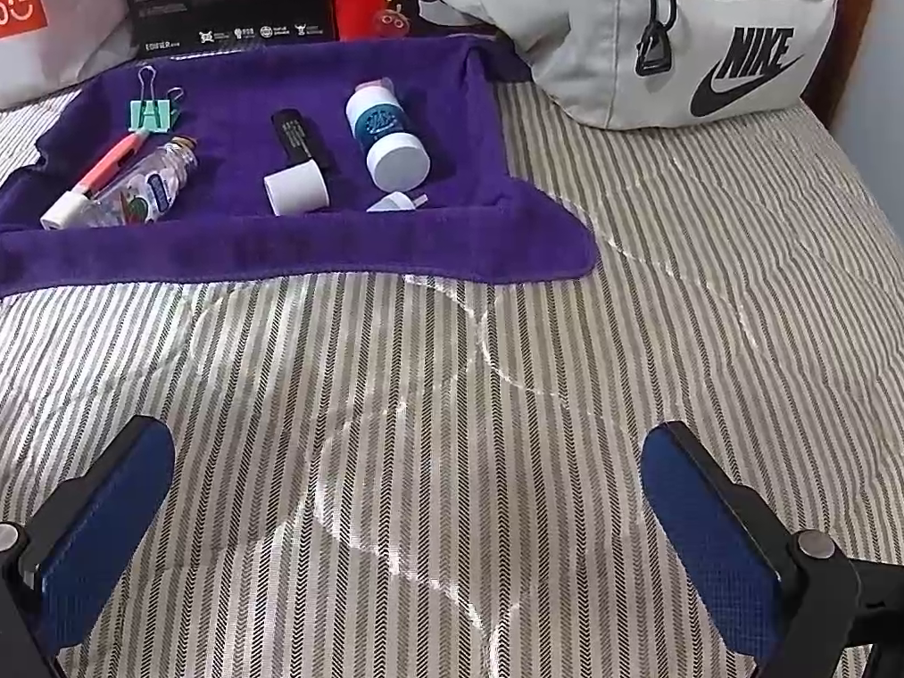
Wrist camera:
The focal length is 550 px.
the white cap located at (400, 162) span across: 1.4 inches
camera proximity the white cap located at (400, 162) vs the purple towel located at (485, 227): the purple towel
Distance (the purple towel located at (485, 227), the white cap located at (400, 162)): 2.9 inches
